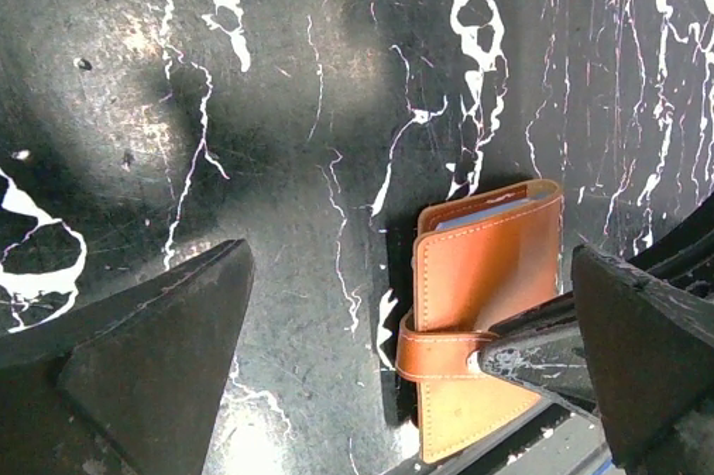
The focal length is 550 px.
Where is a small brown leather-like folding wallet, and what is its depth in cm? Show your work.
Location: (486, 262)
Edges: (454, 453), (499, 191)
Size in the image = sqrt((499 - 454)**2 + (453 - 191)**2) = 266 px
Actual size ~ 11.2 cm
Depth = focal length * actual size / size in the image = 550 * 11.2 / 266 = 23.2 cm
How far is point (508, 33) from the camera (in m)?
0.214
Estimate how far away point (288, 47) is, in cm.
16.3
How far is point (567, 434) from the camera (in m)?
0.314
